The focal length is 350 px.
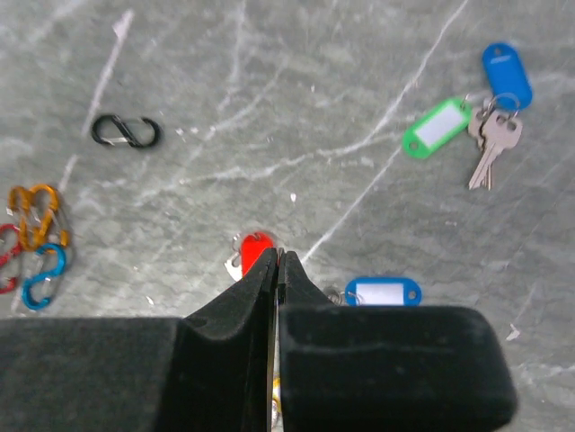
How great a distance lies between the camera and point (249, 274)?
11.3 cm

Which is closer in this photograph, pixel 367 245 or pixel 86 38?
pixel 367 245

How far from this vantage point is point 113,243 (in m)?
0.250

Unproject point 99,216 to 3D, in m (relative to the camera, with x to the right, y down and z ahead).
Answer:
(-0.140, 0.002, 0.253)

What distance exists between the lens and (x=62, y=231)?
0.251m

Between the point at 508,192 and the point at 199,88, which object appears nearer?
the point at 508,192

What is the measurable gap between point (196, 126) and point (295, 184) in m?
0.081

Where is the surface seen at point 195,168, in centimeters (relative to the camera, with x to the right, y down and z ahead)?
(-6.9, -3.1, 24.7)

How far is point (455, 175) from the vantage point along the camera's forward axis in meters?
0.229

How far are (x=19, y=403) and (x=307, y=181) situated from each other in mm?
215

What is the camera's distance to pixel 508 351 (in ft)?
0.725

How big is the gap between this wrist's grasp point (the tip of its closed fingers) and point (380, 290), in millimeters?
102

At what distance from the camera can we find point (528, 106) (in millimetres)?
226

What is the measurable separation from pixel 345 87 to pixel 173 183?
136mm

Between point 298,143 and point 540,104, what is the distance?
0.519 ft

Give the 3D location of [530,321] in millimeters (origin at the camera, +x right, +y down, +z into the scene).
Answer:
(149, 68, 220)

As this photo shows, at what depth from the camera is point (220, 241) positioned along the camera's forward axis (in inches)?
9.56

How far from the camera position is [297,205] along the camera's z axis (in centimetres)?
23.8

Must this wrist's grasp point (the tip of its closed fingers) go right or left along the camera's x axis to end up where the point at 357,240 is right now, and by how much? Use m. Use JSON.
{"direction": "right", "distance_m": 0.045}

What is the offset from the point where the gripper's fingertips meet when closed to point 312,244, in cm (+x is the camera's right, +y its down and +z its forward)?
(1.5, 0.4, 8.7)

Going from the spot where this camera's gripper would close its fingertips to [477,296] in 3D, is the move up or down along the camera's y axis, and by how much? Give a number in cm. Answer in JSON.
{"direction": "down", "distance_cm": 3.6}

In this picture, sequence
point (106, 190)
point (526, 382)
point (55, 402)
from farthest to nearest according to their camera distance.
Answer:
1. point (106, 190)
2. point (526, 382)
3. point (55, 402)

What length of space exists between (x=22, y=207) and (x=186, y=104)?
0.140 meters

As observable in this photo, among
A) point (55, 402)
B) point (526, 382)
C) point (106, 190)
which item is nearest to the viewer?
point (55, 402)

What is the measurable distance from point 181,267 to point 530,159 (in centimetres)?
24.2

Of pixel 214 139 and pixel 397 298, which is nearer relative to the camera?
pixel 397 298

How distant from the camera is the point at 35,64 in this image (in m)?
0.263
